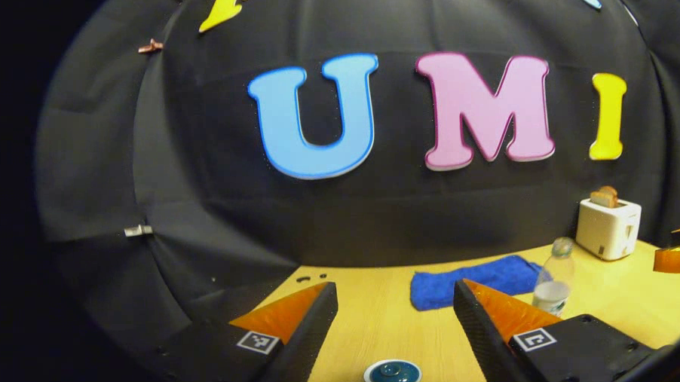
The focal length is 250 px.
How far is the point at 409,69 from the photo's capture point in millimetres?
467

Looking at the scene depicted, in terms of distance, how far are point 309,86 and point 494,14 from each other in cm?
52.9

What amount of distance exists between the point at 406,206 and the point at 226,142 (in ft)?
1.783

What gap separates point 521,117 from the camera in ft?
1.375

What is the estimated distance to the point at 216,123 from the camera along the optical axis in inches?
24.87

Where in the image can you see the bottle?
(554, 276)

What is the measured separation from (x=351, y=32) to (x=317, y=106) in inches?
9.16

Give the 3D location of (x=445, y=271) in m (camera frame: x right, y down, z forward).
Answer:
(0.282, 0.262, 0.589)

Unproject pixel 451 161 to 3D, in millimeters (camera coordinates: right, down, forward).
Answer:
(254, -75, 503)

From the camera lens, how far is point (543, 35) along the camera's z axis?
0.321 metres

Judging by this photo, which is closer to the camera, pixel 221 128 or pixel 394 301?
pixel 394 301

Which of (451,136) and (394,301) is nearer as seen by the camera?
(451,136)

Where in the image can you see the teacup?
(393, 376)

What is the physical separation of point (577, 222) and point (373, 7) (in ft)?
3.034

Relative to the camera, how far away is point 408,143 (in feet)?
1.712

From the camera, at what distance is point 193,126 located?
0.656m

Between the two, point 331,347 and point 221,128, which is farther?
point 221,128

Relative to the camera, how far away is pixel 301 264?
755mm

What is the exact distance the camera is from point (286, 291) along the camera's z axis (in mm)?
643
